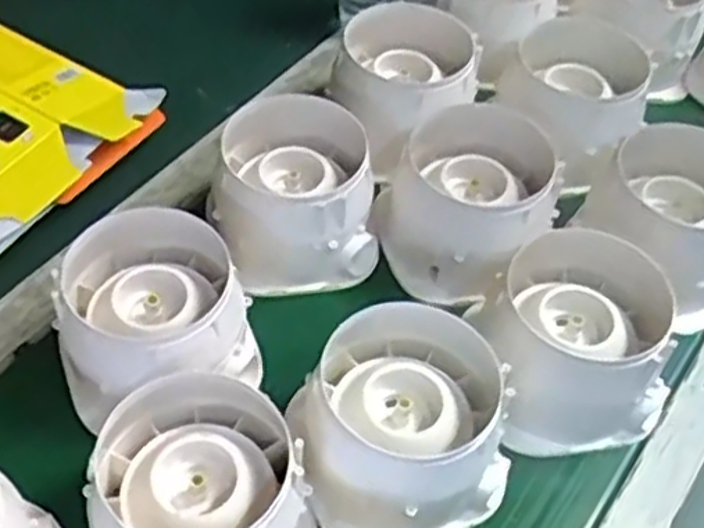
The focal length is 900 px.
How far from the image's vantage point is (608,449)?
0.646m

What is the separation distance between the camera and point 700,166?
72.4cm

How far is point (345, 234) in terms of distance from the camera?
2.240 ft

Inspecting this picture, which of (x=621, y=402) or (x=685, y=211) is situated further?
(x=685, y=211)

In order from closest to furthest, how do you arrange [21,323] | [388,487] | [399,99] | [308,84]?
[388,487] < [21,323] < [399,99] < [308,84]

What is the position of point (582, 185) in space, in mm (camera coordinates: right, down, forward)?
(195, -67, 778)

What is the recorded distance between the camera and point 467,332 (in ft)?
1.926

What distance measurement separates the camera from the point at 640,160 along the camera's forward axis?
2.417 feet

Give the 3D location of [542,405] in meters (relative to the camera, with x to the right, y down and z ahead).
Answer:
(0.127, 0.094, 0.613)

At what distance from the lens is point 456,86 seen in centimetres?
75.0

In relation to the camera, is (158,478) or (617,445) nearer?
(158,478)

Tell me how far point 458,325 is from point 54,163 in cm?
33.5

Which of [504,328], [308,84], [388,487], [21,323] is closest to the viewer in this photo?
[388,487]

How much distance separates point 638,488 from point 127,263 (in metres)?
0.389

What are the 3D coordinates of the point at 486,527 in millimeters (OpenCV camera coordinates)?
(90, 176, 611)

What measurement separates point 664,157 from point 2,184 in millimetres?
515

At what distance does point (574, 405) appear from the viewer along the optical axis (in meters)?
0.607

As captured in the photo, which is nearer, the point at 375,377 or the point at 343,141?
the point at 375,377

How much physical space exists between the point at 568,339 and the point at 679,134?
202mm

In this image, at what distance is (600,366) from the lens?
1.889ft

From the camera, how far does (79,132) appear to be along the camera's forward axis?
0.722m

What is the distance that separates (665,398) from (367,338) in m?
0.210

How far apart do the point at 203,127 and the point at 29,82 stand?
15.3 centimetres
